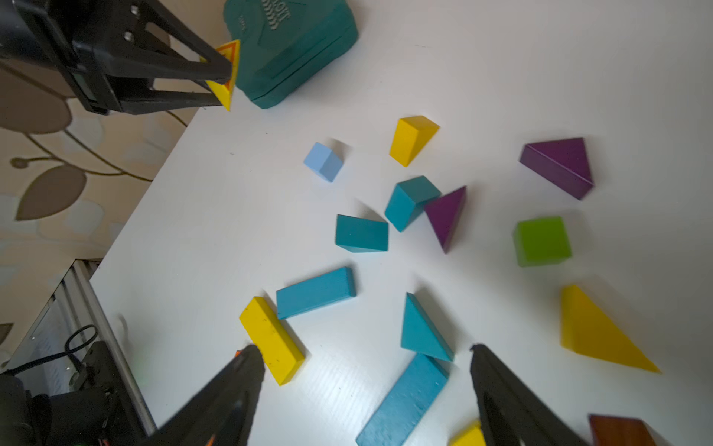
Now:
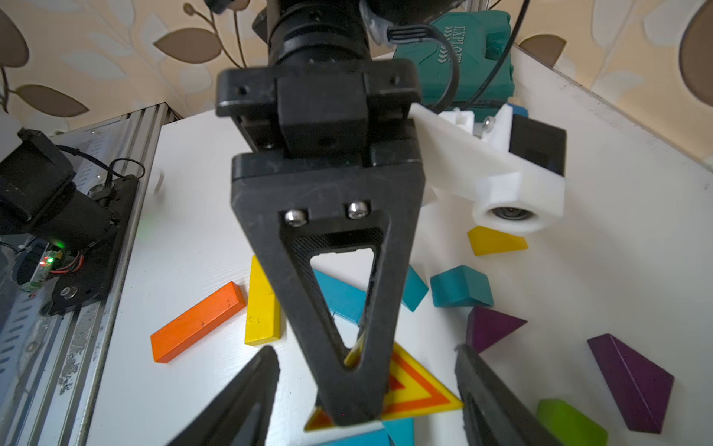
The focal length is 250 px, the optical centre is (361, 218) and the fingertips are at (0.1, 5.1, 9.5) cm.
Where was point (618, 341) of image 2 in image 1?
[534, 144]
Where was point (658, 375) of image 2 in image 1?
[572, 145]
